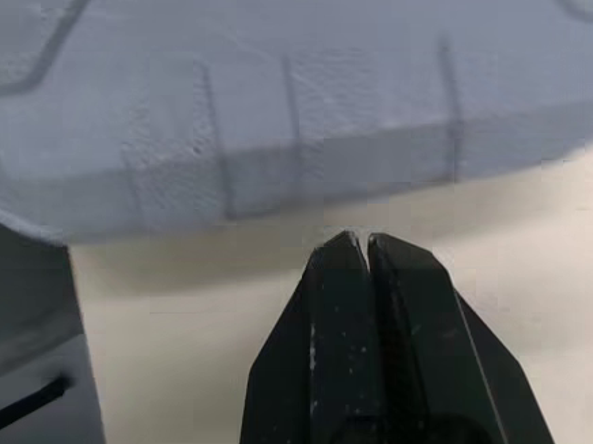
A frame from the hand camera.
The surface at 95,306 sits 120mm from the camera.
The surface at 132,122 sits 79mm from the camera.
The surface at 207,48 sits 78mm from the camera.
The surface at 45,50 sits 77mm from the camera.
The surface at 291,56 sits 79mm from the camera.
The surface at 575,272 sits 127mm from the camera.
